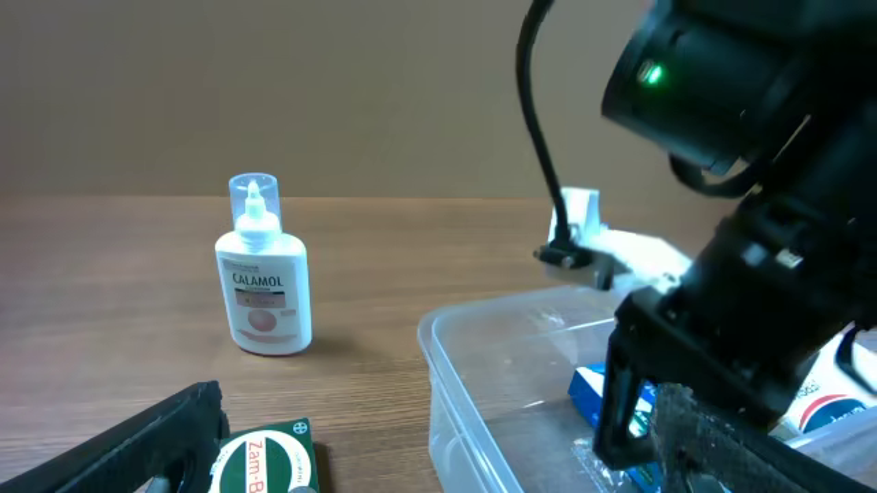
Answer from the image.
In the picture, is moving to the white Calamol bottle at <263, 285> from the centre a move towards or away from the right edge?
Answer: Away from.
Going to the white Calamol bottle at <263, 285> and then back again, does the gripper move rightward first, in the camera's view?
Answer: No.
